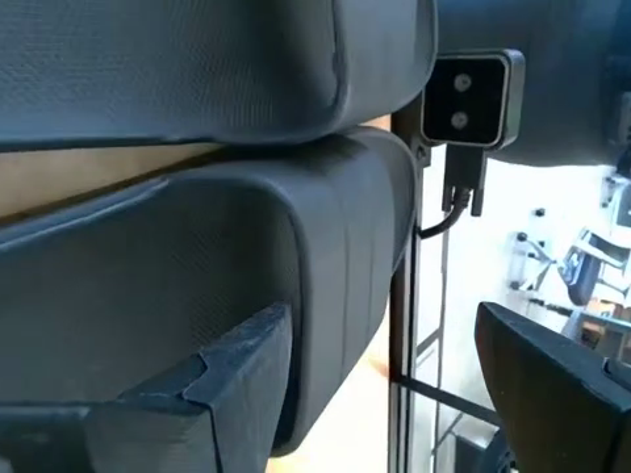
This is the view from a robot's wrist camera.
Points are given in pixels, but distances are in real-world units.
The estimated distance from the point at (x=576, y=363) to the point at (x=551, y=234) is 3.61 m.
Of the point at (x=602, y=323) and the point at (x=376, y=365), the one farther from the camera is the point at (x=602, y=323).
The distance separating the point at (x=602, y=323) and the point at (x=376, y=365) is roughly 3.53 m.
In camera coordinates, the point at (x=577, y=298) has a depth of 3.15 m.
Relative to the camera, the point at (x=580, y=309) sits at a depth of 3.14 m.
